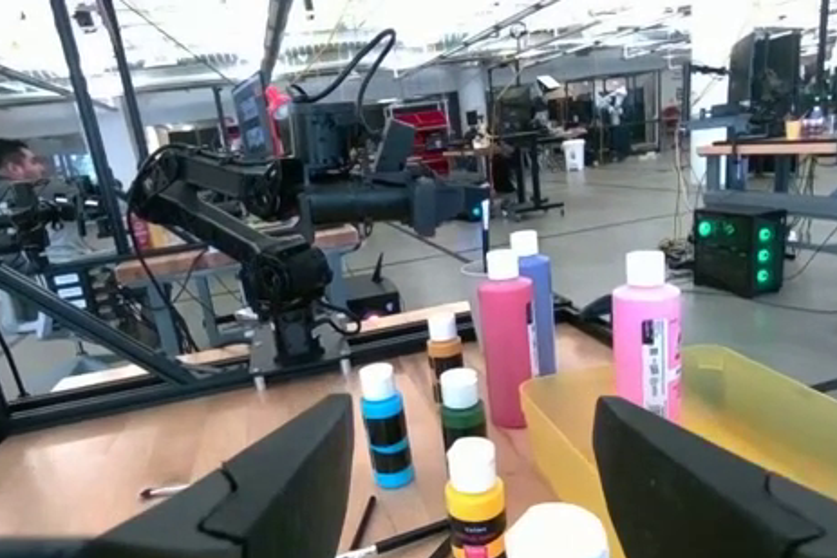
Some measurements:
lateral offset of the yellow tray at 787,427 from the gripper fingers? From here, 10.2 in right.
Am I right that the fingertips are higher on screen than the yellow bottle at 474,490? Yes.
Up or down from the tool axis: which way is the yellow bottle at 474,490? To aim directly at the yellow bottle at 474,490, the end effector must shift, in its own frame, down.
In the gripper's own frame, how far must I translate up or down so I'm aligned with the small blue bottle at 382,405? The gripper's vertical error to the small blue bottle at 382,405, expressed in its own frame, is 6.6 in down.
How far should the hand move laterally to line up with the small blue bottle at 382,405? About 1.8 in left.
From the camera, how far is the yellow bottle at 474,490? The camera is 12.8 in from the yellow bottle at 474,490.
